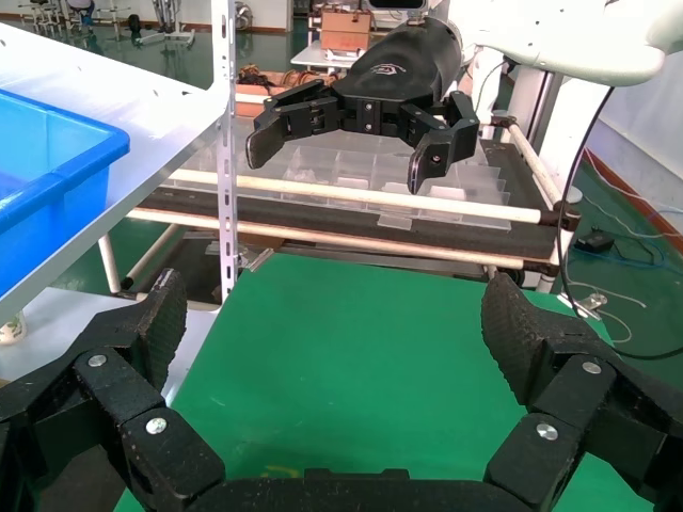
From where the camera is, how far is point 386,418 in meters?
0.58

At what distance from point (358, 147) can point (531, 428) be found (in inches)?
50.93

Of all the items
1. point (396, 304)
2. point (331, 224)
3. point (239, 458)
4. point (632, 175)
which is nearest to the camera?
point (239, 458)

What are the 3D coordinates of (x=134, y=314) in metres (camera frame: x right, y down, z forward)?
(-0.059, 0.017, 0.129)

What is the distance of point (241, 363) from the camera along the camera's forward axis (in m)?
0.63

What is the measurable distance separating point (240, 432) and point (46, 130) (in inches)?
14.91

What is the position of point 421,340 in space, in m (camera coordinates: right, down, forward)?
(0.119, 0.129, 0.710)

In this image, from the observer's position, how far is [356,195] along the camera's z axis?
100.2 centimetres

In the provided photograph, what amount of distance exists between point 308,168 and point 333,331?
1.969ft

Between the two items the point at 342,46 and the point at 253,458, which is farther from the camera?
the point at 342,46

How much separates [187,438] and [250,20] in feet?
19.49

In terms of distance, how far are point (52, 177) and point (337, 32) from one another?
3232mm

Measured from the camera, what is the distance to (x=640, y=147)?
313.5cm

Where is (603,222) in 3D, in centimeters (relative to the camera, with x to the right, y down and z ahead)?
(160.2, -20.5, 294.8)

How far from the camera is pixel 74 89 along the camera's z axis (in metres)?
0.57

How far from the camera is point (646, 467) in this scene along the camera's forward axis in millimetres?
106

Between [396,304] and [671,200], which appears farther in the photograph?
[671,200]

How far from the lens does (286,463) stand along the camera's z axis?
0.51 meters

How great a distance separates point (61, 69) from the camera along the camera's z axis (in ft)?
1.91

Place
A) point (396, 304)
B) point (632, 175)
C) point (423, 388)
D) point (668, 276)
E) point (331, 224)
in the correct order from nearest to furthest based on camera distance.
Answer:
point (423, 388)
point (396, 304)
point (331, 224)
point (668, 276)
point (632, 175)

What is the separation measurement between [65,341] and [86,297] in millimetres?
126

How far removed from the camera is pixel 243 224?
1.07m

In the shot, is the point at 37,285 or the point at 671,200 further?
the point at 671,200
